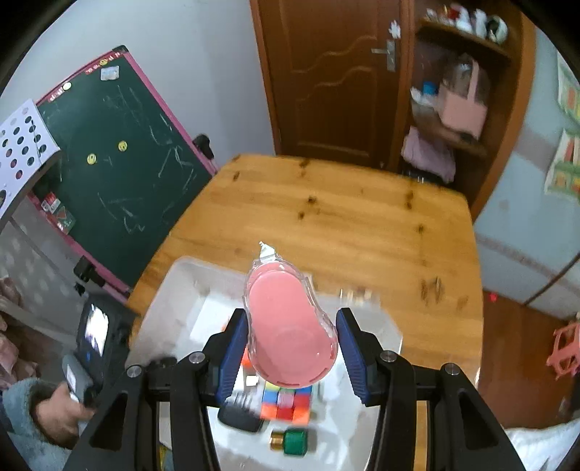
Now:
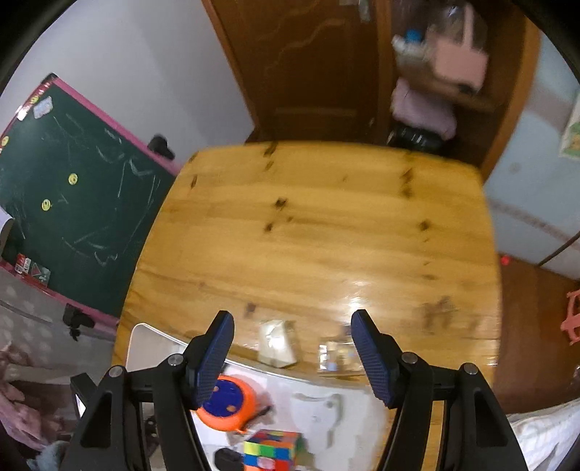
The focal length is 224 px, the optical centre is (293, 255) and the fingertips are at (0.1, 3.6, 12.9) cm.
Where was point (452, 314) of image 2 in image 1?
[443, 292]
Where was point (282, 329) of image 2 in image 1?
[311, 279]
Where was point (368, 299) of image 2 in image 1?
[375, 272]
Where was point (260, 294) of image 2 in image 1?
[289, 259]
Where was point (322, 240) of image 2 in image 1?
[342, 229]
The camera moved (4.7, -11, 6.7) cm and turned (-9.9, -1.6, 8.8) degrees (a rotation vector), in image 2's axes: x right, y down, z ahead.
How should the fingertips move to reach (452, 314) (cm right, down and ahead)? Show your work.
Same point in image 1: (443, 292)
Lens distortion: too large to triangulate
Estimated depth ≈ 23.9 cm
Right of the camera ≈ 21.5 cm
Down from the camera ≈ 7.9 cm
From the fingertips = (right, down, depth) − fingertips = (21.5, 7.9, 23.9) − (0.1, 3.6, 12.9) = (21.4, 4.3, 11.0) cm
Between the fingers? no
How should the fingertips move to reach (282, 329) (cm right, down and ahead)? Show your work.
Same point in image 1: (311, 279)
Lens distortion: small
Without the rotation = (311, 279) rotated by (9.9, 1.6, -8.8) degrees = (318, 237)
Parallax in y = 237 − 329 = -92 px
Pixels from centre = 237 − 255 = -18 px
Depth = (focal length × move down − pixels from centre × move ahead) / parallax = (224 × (-11) − (-18) × 6.7) / (-92) = (-2464 − (-120.6)) / (-92) = -2343.4 / (-92) = 25.5 cm
Right of the camera ≈ -1.2 cm
Down from the camera ≈ 8.7 cm
From the fingertips = (right, down, depth) − fingertips = (-1.2, 8.7, 25.5) − (0.1, 3.6, 12.9) = (-1.3, 5.1, 12.6) cm
Between the fingers? no
